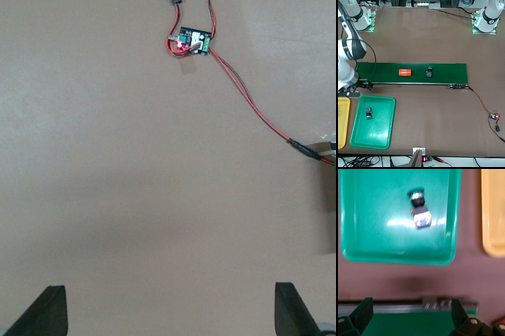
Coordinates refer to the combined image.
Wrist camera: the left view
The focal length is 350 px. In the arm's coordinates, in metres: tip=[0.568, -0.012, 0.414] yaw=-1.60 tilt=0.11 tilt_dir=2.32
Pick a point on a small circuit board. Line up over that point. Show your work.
Small circuit board: pixel (194, 42)
Spot straight below the gripper: (209, 153)
Offset right in the image ≈ -0.019 m
Offset up in the image ≈ 0.176 m
Image right, in the arm's axes = (cos(yaw), sin(yaw)) = (cos(-1.60), sin(-1.60)) = (-0.029, -1.000)
Image up, in the arm's axes = (-sin(yaw), cos(yaw)) = (1.000, -0.029)
Move = offset right × image right + offset up × image up = -0.019 × (-0.029, -1.000) + 0.176 × (1.000, -0.029) = (0.177, 0.014) m
New position = tip + move = (0.568, -0.012) + (0.177, 0.014) = (0.745, 0.002) m
Distance to move = √(0.177² + 0.014²) = 0.178 m
Lined up before the move (within 0.02 m)? 0.178 ≥ 0.02, so no
